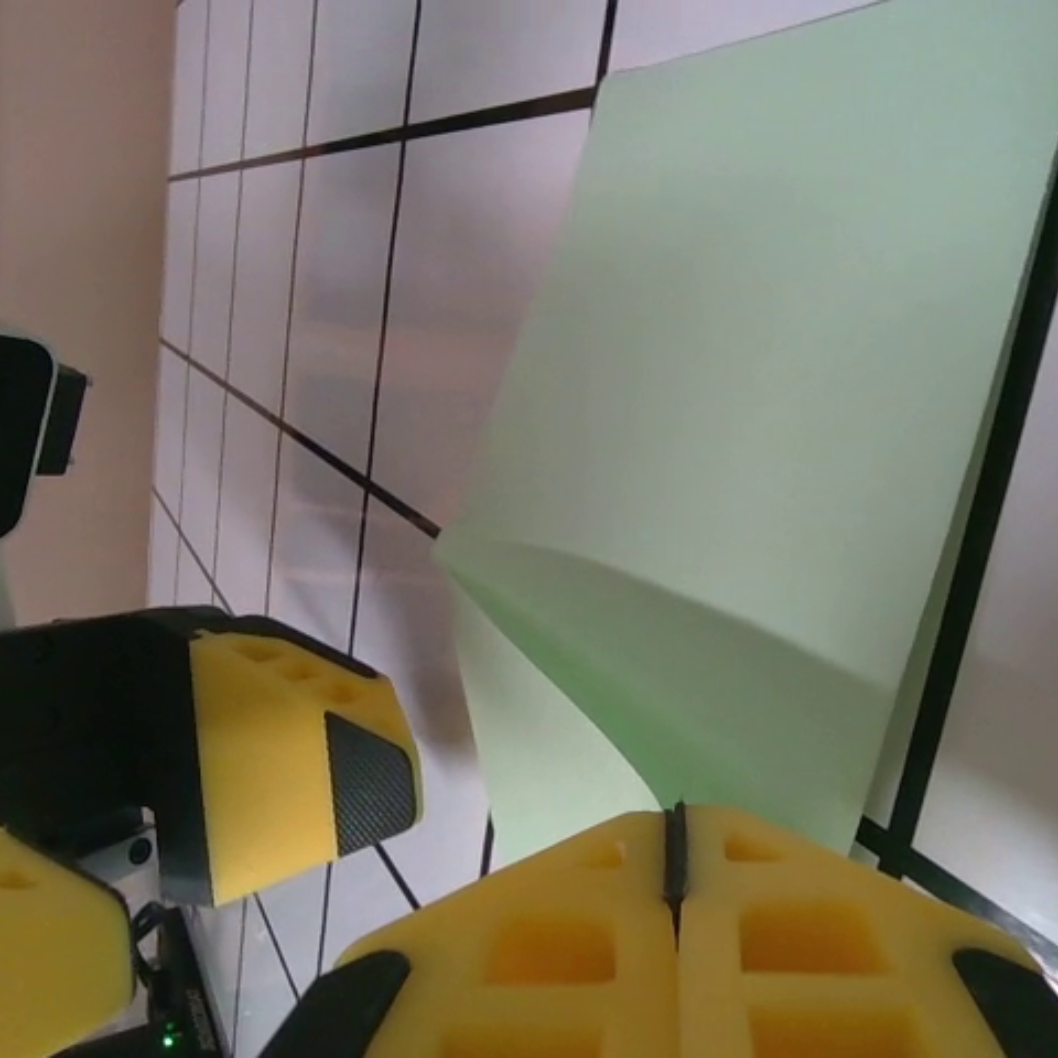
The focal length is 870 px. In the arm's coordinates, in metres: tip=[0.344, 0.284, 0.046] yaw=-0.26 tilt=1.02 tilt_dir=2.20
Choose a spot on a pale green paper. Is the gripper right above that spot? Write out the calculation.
Pale green paper: pixel (699, 534)
Going straight down, the gripper lands at: (870, 816)
Gap right in the picture ≈ -0.030 m
Gap up in the picture ≈ 0.041 m
Picture right, in the arm's axes = (cos(yaw), sin(yaw)) = (cos(-0.26), sin(-0.26)) = (0.966, -0.257)
Picture up, in the arm's axes = (-sin(yaw), cos(yaw)) = (0.257, 0.966)
Move = gap right * picture right + gap up * picture up = -0.030 * (0.966, -0.257) + 0.041 * (0.257, 0.966) = (-0.018, 0.047) m
Target = tip + move = (0.344, 0.284) + (-0.018, 0.047) = (0.326, 0.331) m
Length of the move = sqrt((-0.018)^2 + 0.047^2) = 0.050 m
Lined up (within 0.02 m)? 0.050 >= 0.02, so no
